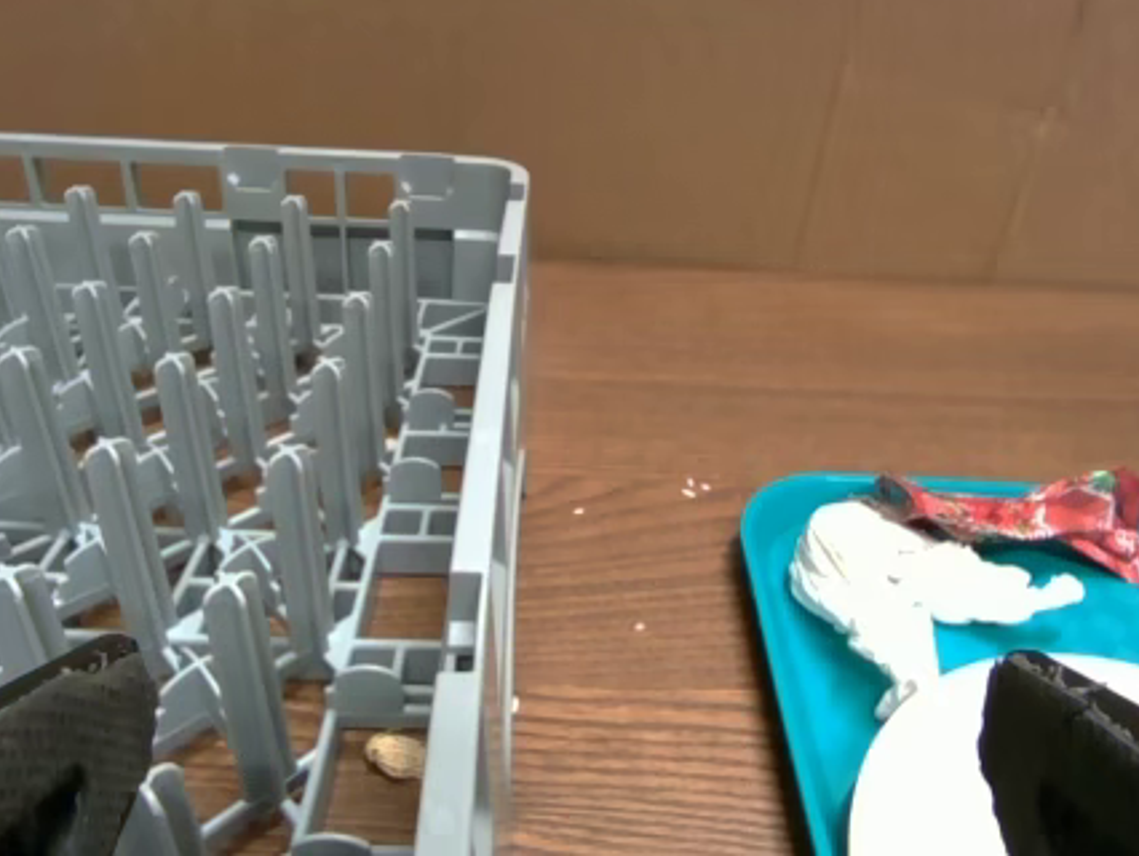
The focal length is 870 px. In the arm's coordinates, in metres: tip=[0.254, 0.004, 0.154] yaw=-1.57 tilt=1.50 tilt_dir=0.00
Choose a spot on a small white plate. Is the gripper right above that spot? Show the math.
Small white plate: at (923, 793)
Spot straight below the gripper: below the image
Gap right in the image ≈ 0.114 m
Gap up in the image ≈ 0.093 m
Image right, in the arm's axes = (cos(yaw), sin(yaw)) = (cos(-1.57), sin(-1.57)) = (0.001, -1.000)
Image up, in the arm's axes = (-sin(yaw), cos(yaw)) = (1.000, 0.001)
Move = gap right · image right + gap up · image up = 0.114 · (0.001, -1.000) + 0.093 · (1.000, 0.001) = (0.093, -0.114) m
New position = tip + move = (0.254, 0.004) + (0.093, -0.114) = (0.347, -0.110) m
Distance to move = √(0.093² + (-0.114)²) = 0.147 m
Lined up (within 0.02 m)? 0.147 ≥ 0.02, so no
